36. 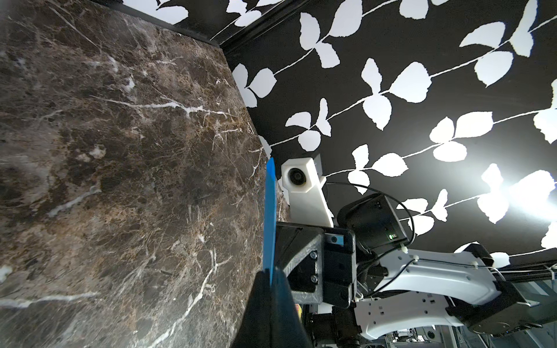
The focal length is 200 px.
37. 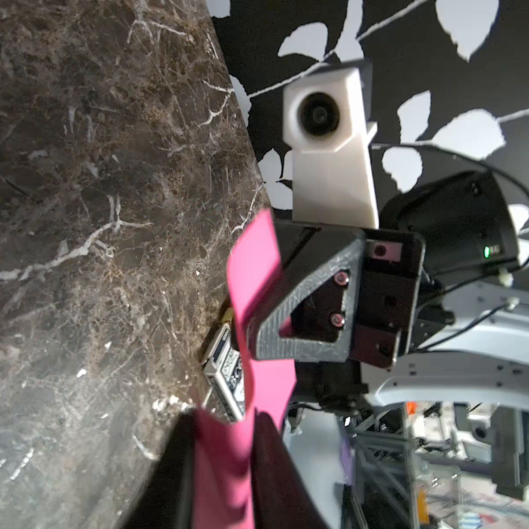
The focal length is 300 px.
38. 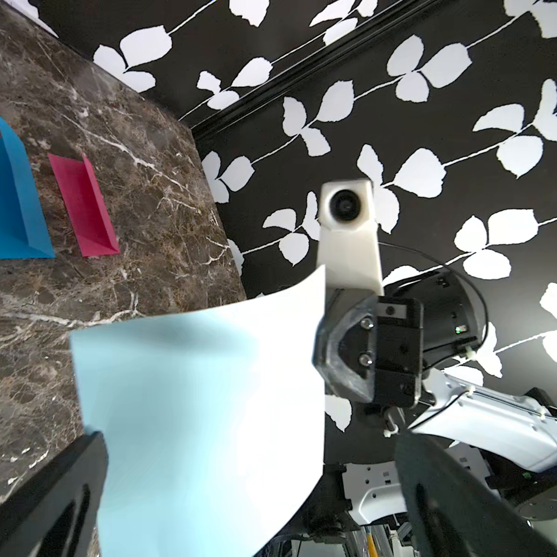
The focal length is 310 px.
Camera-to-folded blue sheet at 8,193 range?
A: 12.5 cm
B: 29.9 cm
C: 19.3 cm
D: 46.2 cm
B
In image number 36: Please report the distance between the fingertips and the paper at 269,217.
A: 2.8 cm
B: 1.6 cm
A
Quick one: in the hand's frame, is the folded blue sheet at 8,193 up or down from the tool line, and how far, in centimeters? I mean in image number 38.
up: 1.5 cm
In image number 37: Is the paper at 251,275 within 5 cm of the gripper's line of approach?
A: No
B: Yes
B
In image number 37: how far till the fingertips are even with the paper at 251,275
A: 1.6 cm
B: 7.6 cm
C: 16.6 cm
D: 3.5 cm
D
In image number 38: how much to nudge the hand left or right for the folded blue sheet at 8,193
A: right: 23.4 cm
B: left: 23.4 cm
B
